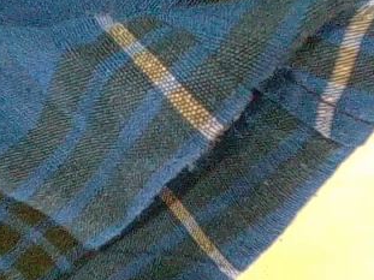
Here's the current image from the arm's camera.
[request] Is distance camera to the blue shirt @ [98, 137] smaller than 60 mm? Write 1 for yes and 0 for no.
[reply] 0
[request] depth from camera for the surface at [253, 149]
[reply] Roughly 99 mm.
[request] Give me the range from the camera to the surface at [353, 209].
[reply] Roughly 122 mm.
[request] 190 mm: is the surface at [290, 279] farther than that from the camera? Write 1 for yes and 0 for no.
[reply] 0
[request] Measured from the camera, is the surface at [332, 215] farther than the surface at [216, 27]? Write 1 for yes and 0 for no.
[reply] 1
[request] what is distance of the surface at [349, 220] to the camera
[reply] Roughly 123 mm.
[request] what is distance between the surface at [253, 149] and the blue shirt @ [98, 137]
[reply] Roughly 33 mm.
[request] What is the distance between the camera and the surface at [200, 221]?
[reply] Roughly 104 mm.
